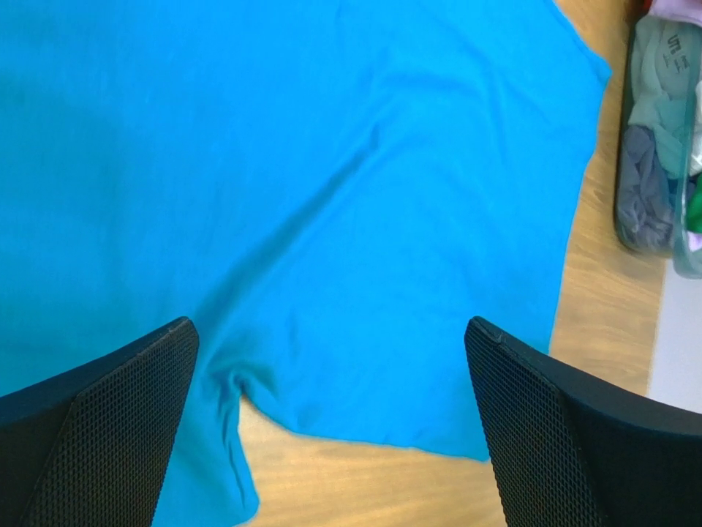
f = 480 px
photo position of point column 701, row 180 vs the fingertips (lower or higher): Higher
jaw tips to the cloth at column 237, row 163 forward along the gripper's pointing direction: 139 mm
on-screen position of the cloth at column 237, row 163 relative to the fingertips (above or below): Above
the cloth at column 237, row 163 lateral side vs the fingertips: Left
